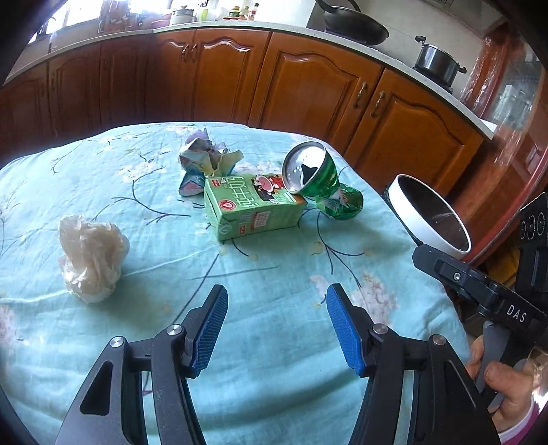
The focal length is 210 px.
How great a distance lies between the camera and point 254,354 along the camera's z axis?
0.472 feet

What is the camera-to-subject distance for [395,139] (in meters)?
0.612

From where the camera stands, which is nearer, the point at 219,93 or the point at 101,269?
the point at 101,269

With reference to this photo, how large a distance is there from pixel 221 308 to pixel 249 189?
12.4 cm

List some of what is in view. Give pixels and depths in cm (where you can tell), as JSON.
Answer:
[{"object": "green milk carton", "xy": [252, 205], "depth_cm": 18.8}, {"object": "crumpled wrapper", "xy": [206, 159], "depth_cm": 22.1}, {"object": "crushed green can", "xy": [310, 173]}, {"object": "teal flowered tablecloth", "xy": [274, 274], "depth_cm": 19.5}]

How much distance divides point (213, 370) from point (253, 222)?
0.132 m

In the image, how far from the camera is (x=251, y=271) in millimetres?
190

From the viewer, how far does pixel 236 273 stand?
7.27 inches

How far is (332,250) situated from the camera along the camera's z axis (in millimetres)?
230

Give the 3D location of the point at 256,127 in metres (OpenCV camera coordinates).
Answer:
(-0.089, -0.428, 0.833)

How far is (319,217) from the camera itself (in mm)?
259

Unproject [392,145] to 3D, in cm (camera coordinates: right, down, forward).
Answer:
(39.1, -28.8, 62.9)

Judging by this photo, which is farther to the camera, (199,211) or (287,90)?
(287,90)

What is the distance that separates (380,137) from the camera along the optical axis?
24.99 inches

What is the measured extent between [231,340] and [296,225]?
140mm

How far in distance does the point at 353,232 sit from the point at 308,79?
0.654 metres

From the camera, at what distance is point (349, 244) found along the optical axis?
0.244 m

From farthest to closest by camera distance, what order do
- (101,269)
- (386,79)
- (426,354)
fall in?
(386,79) → (101,269) → (426,354)
